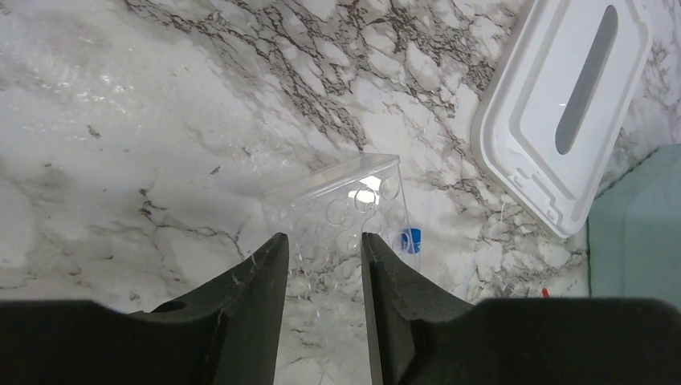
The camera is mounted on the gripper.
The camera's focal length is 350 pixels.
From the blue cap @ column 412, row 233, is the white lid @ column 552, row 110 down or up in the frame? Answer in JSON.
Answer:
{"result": "up"}
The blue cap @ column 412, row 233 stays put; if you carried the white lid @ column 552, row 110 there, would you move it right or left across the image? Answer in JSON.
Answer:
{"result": "left"}
